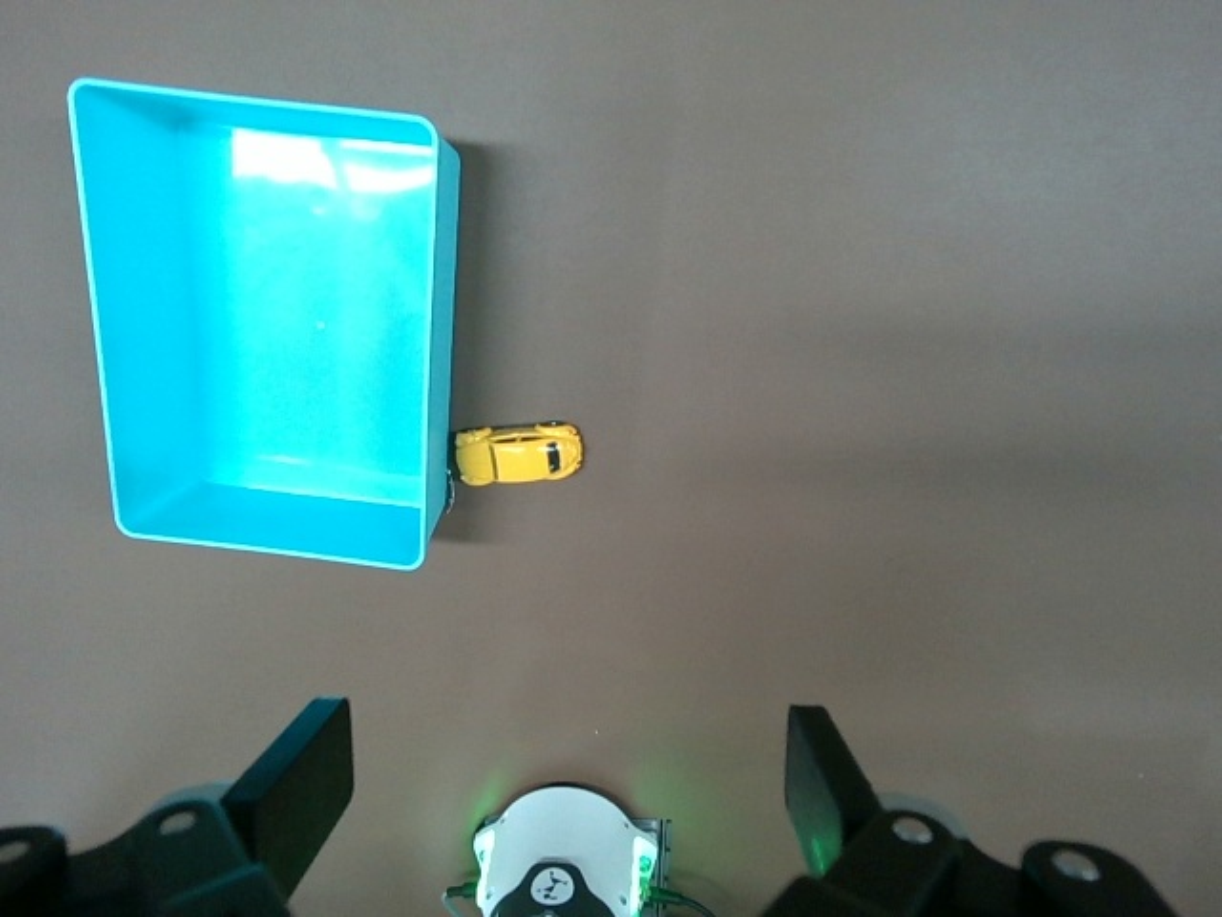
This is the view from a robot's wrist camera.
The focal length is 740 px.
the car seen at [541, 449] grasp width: 4.6 centimetres
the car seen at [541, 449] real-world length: 10.4 centimetres
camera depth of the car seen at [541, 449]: 60.5 centimetres
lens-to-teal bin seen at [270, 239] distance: 59.3 centimetres
